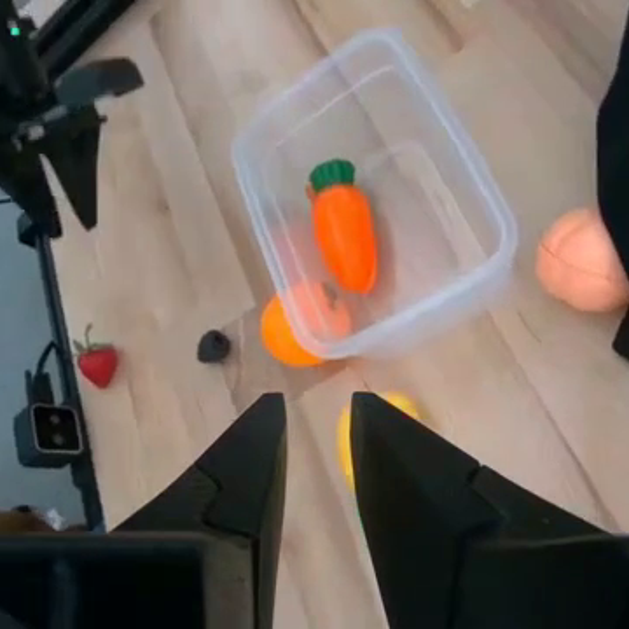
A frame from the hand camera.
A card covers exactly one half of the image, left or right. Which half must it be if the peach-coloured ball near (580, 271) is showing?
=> Left.
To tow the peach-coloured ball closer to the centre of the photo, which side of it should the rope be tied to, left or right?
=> Left.
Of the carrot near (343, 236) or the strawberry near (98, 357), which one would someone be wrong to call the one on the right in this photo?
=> The strawberry.
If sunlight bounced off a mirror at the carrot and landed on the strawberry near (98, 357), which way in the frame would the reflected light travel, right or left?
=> Left.
